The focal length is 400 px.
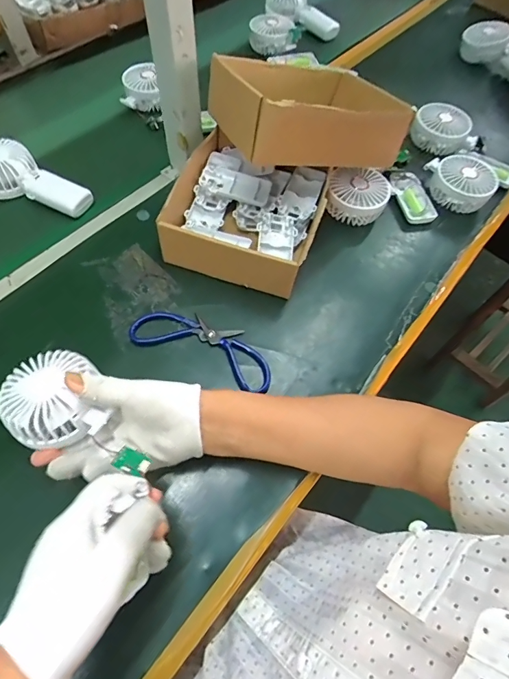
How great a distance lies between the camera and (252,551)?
369mm

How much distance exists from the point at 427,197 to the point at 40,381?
1.871 ft

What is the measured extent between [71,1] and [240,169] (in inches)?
20.00

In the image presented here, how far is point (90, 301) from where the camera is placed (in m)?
0.508

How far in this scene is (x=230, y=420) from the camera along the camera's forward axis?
1.172ft

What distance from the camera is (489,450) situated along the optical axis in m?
0.272

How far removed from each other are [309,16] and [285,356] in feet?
2.452

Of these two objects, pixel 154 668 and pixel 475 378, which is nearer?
pixel 154 668

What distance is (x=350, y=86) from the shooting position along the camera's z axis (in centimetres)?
55.3

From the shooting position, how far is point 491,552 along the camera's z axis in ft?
0.735

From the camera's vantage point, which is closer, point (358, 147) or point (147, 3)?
point (147, 3)

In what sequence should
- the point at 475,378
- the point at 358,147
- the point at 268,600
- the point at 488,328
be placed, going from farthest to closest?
the point at 488,328
the point at 475,378
the point at 358,147
the point at 268,600

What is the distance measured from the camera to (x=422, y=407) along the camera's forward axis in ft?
1.292

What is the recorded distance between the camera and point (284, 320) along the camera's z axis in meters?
0.498

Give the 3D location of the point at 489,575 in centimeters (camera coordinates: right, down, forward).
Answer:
(12.8, 12.8, 21.7)

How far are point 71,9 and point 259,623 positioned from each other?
3.179 ft

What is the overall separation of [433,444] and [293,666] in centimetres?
20.7

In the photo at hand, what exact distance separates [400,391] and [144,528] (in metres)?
1.055

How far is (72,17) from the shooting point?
714 mm

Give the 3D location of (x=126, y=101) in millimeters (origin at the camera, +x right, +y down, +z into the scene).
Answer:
(-209, -389, 652)

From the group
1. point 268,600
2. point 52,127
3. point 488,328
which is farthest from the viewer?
point 488,328

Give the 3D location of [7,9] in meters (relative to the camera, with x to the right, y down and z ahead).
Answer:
(-0.407, -0.545, 0.661)
